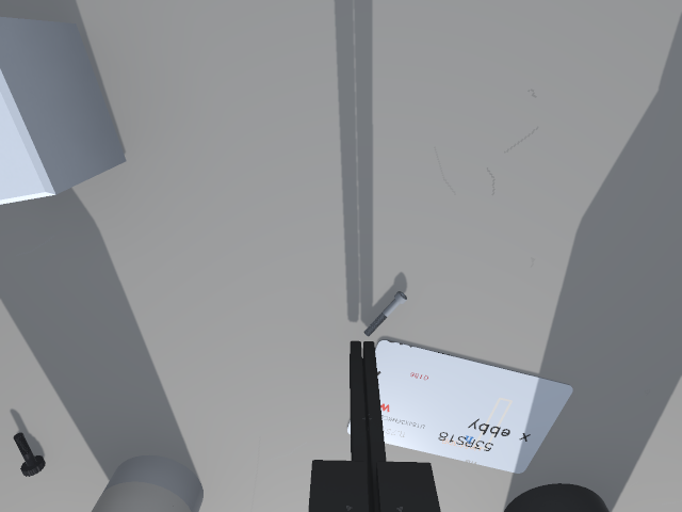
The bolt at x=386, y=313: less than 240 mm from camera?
Yes
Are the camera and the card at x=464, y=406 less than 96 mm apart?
No
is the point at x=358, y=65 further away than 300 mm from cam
No
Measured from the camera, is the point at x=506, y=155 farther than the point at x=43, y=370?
No
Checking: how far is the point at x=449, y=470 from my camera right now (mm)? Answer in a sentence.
Its depth is about 218 mm.
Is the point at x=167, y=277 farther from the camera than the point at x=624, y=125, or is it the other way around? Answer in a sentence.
The point at x=167, y=277 is more distant.
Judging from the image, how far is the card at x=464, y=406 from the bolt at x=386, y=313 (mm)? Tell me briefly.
Straight line: 60 mm.
